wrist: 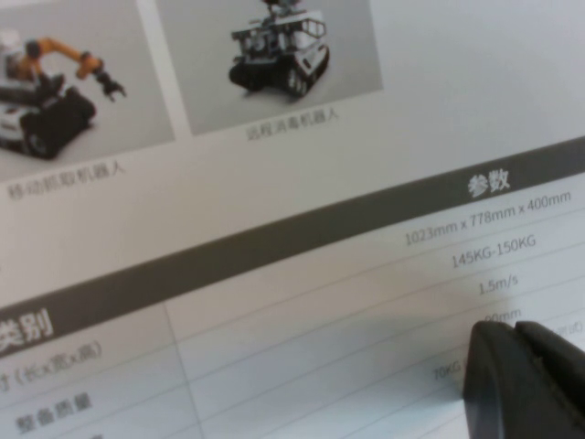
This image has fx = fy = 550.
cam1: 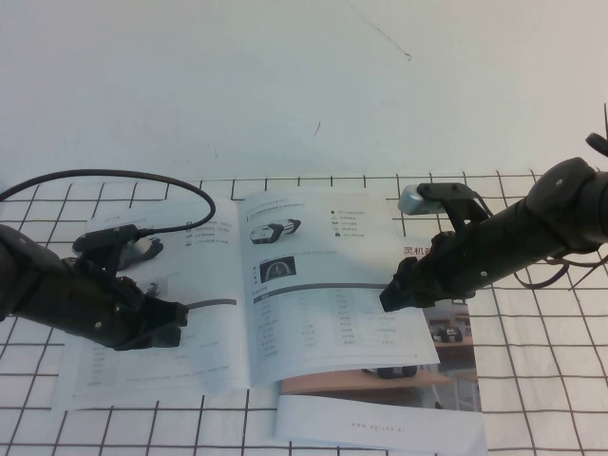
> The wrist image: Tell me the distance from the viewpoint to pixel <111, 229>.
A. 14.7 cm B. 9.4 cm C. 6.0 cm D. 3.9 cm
B. 9.4 cm
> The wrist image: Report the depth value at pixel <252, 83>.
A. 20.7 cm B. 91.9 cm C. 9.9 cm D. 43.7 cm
C. 9.9 cm
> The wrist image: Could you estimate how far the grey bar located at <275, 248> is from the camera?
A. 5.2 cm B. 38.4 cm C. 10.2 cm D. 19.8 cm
C. 10.2 cm
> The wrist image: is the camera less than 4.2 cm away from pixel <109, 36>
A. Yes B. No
B. No
